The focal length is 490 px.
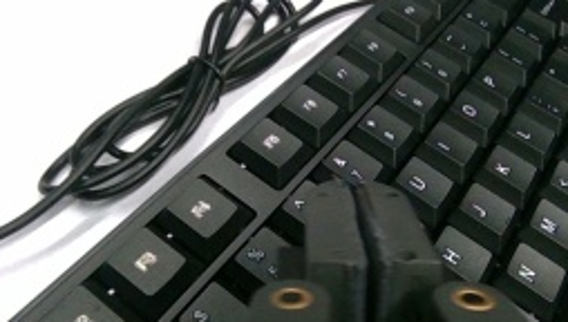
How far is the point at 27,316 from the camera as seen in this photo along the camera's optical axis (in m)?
0.107

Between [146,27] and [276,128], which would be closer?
[276,128]

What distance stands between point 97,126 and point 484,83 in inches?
5.13

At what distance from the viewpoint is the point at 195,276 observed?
117 mm

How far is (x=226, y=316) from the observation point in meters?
0.108

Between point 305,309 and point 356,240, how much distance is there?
0.018m

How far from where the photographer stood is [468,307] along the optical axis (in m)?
0.062

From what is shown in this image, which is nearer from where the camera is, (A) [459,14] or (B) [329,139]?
(B) [329,139]

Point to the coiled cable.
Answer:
(180, 90)

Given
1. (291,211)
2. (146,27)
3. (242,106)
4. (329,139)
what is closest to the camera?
(291,211)

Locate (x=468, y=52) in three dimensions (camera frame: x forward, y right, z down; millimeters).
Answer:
(176, 68, -40)

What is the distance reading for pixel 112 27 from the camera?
195 millimetres

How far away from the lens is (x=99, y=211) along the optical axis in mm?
145

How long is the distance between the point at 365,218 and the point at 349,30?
111 millimetres

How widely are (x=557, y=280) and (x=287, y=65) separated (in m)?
0.120

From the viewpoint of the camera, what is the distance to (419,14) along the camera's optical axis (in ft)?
0.606

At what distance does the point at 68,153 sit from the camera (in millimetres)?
152

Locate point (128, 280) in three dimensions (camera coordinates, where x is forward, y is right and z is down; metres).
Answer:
(0.111, -0.035, 0.027)
